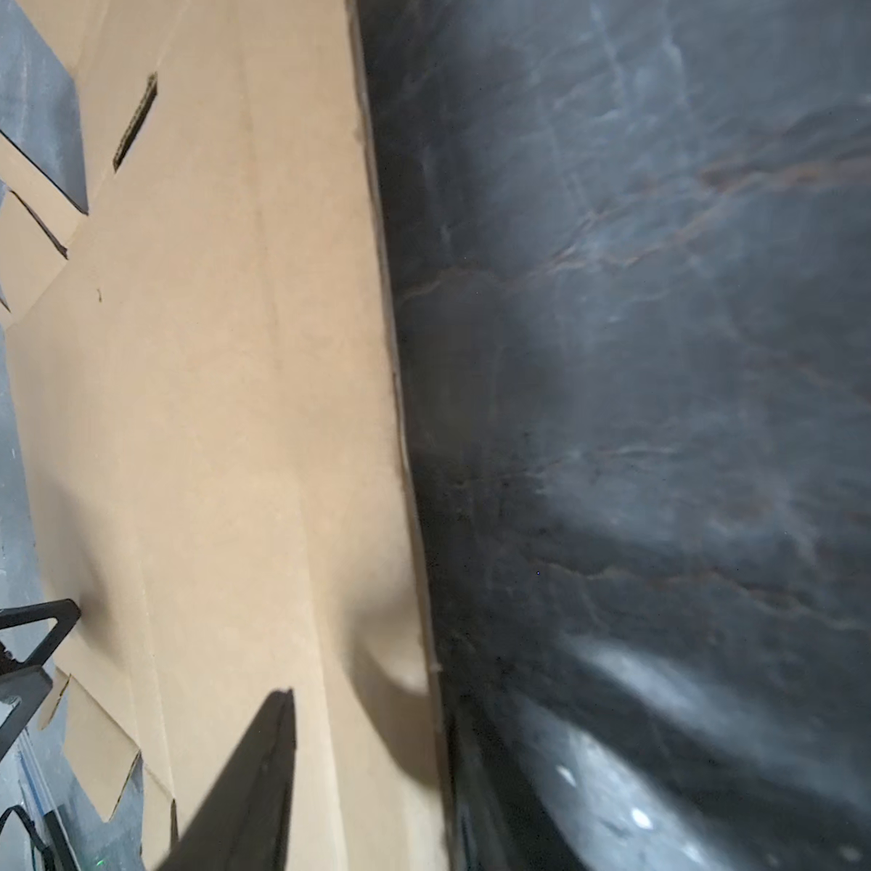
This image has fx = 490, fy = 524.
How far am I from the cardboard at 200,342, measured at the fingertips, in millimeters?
102 mm.

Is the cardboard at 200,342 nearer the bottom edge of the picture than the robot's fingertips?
No.

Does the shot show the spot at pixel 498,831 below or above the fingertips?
Below.

